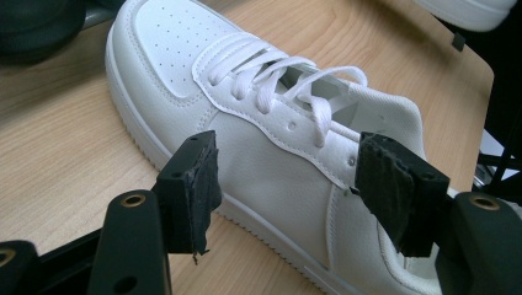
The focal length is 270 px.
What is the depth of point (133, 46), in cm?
15.4
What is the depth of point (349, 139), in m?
0.12
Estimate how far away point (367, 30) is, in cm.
35.4
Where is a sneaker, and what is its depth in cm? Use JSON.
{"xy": [202, 78], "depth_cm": 14.5}
